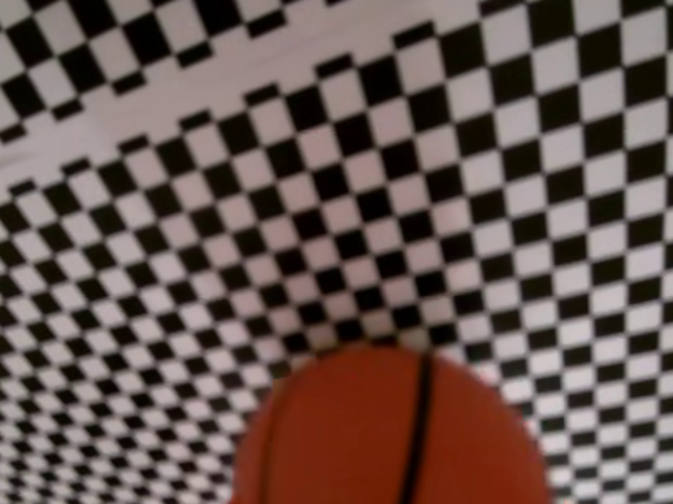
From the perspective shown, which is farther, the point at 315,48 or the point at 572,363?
the point at 572,363

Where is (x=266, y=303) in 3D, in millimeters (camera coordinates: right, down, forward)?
(-15, 11, 95)

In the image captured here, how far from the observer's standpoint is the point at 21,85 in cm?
7.7

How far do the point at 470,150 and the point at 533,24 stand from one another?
0.020 metres

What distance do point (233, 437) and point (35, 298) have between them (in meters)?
0.058

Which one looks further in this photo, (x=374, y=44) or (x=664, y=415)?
(x=664, y=415)

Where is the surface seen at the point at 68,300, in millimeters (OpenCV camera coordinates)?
(-59, 11, 97)

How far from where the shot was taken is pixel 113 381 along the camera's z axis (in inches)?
4.23

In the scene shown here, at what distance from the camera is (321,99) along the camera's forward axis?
7.6 centimetres

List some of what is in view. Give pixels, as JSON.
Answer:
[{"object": "basketball", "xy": [391, 478]}]

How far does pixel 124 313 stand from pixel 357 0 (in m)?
0.077

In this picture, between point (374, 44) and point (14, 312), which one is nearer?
point (374, 44)

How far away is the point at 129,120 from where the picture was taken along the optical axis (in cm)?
7.9

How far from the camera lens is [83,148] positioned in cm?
8.1

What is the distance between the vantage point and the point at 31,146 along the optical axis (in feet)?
0.267

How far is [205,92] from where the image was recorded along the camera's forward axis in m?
0.076

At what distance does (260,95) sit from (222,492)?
0.111m

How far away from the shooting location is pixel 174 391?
0.108 m
